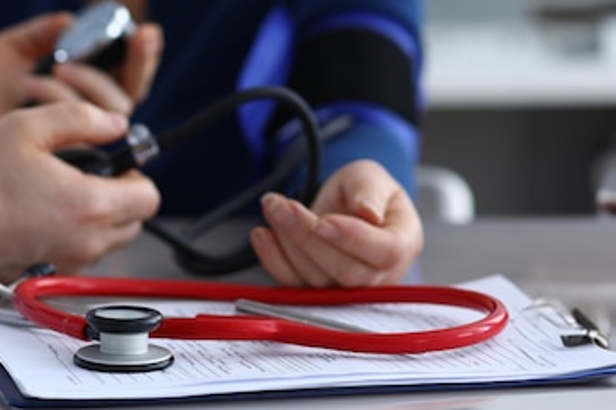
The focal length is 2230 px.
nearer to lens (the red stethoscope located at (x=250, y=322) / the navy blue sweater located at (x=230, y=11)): The red stethoscope.
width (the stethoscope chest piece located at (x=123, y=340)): 5 cm.
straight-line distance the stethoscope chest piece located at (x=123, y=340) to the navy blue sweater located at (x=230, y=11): 62 cm.
